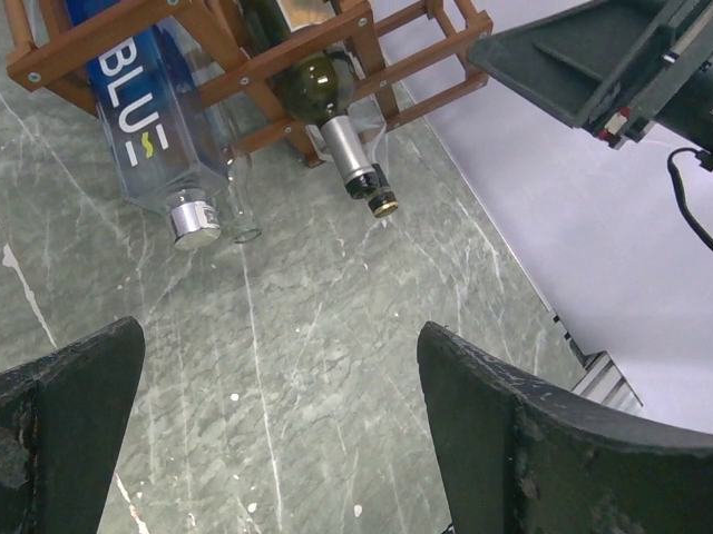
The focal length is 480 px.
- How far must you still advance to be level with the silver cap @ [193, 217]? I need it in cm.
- 14.8 cm
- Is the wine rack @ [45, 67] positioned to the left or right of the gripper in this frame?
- left
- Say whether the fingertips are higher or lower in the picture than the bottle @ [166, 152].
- lower
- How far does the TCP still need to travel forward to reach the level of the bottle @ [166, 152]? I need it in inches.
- 7.0 in
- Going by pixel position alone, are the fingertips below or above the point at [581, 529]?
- above
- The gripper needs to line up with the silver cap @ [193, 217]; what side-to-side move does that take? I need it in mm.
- left by 65 mm
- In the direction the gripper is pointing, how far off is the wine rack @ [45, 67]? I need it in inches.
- 8.4 in
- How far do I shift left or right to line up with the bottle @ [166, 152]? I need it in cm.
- left by 8.2 cm
